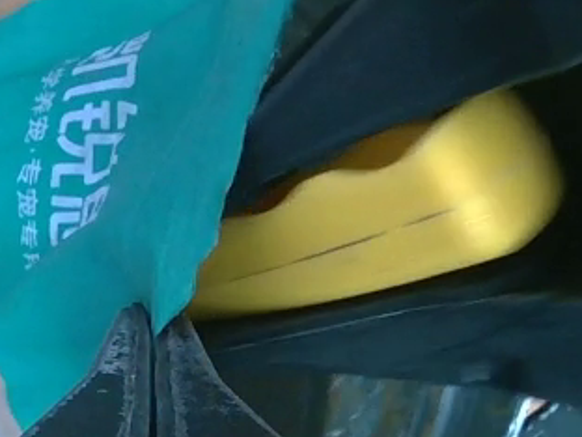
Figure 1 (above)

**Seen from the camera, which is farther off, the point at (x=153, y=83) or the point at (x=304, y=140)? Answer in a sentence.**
Of the point at (x=153, y=83) and the point at (x=304, y=140), the one sitting further away is the point at (x=153, y=83).

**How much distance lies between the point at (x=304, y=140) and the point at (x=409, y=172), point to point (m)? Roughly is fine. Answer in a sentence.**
The vector from the point at (x=304, y=140) to the point at (x=409, y=172) has a length of 0.02 m.

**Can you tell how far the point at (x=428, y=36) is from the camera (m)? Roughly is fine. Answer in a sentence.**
The z-distance from the camera to the point at (x=428, y=36) is 0.11 m.

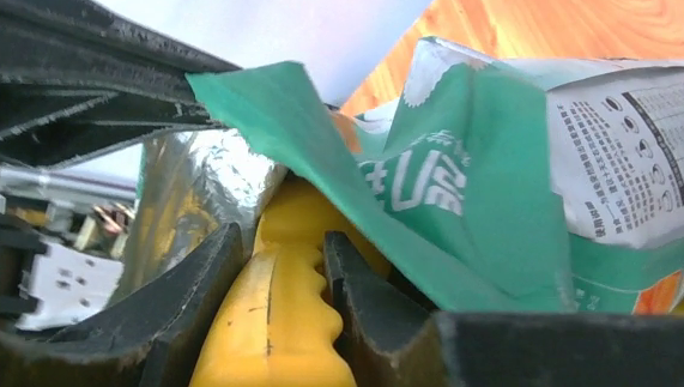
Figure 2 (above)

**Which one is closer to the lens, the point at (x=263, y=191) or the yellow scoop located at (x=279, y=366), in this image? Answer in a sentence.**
Weighing the point at (x=263, y=191) against the yellow scoop located at (x=279, y=366) for camera distance, the nearer is the yellow scoop located at (x=279, y=366).

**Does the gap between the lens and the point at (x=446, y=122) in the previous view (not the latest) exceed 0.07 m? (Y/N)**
Y

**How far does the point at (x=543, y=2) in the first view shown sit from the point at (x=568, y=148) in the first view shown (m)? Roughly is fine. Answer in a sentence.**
The point at (x=568, y=148) in the first view shown and the point at (x=543, y=2) in the first view shown are 0.04 m apart.

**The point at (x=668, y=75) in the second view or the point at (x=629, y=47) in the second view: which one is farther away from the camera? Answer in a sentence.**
Between the point at (x=668, y=75) in the second view and the point at (x=629, y=47) in the second view, the one lying at greater depth is the point at (x=629, y=47) in the second view.

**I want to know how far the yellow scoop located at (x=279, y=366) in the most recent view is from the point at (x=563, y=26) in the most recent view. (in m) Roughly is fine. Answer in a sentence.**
distance from the yellow scoop located at (x=279, y=366) in the most recent view to the point at (x=563, y=26) in the most recent view is roughly 0.45 m

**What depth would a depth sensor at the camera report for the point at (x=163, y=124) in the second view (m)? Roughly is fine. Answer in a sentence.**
The range from the camera to the point at (x=163, y=124) in the second view is 0.15 m.

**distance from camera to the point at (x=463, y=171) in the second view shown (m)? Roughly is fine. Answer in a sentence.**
The point at (x=463, y=171) in the second view shown sits 0.16 m from the camera.

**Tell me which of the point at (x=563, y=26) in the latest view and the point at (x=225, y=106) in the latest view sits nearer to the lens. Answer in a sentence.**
Of the point at (x=563, y=26) in the latest view and the point at (x=225, y=106) in the latest view, the camera is closer to the point at (x=225, y=106) in the latest view.

